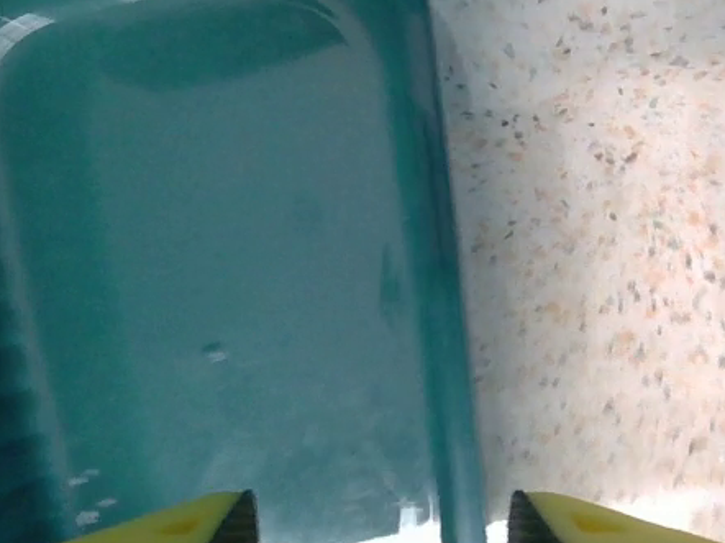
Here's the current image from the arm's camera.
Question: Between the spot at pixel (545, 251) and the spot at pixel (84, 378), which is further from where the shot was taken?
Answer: The spot at pixel (84, 378).

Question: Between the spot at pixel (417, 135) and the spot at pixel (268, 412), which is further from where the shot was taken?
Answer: The spot at pixel (268, 412).

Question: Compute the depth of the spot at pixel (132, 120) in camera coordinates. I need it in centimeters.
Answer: 19.1 cm.

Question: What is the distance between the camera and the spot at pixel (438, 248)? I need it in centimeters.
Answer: 17.2 cm.

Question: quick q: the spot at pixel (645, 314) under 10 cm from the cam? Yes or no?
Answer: No.

